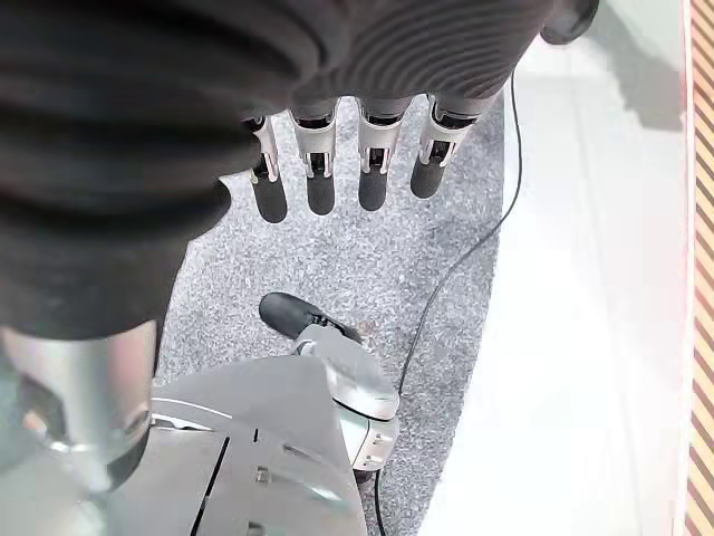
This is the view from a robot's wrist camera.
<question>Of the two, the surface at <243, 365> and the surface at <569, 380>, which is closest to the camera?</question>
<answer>surface at <243, 365></answer>
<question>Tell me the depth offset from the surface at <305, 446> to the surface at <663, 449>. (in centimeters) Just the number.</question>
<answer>51</answer>
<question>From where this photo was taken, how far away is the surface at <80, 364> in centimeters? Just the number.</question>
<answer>6</answer>
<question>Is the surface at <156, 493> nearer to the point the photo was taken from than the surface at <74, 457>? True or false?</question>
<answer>False.</answer>
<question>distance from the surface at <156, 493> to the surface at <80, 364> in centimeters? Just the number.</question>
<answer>8</answer>
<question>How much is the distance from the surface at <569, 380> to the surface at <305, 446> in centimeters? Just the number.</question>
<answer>68</answer>
